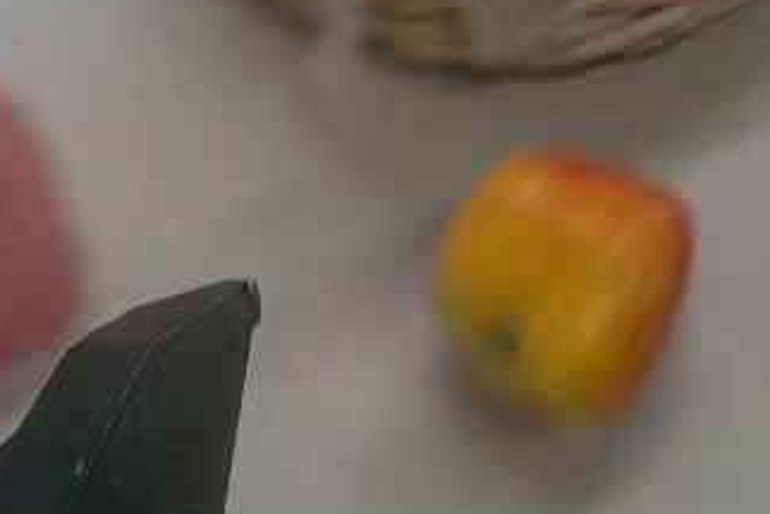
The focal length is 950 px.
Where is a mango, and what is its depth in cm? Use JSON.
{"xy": [563, 280], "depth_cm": 17.5}
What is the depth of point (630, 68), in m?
0.264
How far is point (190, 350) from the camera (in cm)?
8.1
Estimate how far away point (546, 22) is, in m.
0.218
